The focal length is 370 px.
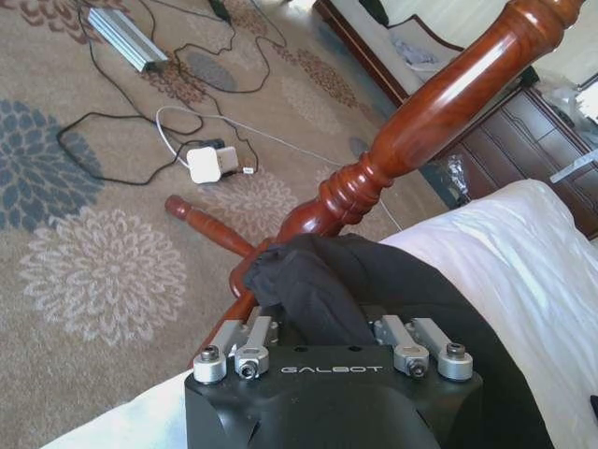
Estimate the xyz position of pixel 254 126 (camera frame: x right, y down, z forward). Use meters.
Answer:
(-0.198, -0.438, 1.570)

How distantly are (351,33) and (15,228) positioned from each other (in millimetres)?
2979

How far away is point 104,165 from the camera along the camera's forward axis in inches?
37.34

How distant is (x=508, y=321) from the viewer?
0.334 metres

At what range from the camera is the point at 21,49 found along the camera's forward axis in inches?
39.15

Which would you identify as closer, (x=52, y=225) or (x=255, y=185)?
(x=52, y=225)

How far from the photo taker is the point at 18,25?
1.036 meters

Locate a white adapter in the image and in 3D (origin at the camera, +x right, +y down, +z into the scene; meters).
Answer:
(206, 163), at (-0.281, -0.197, 1.097)

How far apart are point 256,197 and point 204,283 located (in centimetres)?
44.2

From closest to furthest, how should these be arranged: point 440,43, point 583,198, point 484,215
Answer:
point 484,215 → point 583,198 → point 440,43

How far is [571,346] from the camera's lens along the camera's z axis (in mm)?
442

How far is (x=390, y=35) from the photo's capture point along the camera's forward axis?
10.554ft

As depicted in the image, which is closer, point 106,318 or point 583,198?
point 106,318

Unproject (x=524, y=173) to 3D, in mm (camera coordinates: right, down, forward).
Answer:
(1634, -409, 2677)

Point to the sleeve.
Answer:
(327, 282)

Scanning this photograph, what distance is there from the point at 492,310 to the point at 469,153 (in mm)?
2877

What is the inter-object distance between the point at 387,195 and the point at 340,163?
350 millimetres

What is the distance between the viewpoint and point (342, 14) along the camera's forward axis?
9.914 ft

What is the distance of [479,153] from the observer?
284.1 centimetres
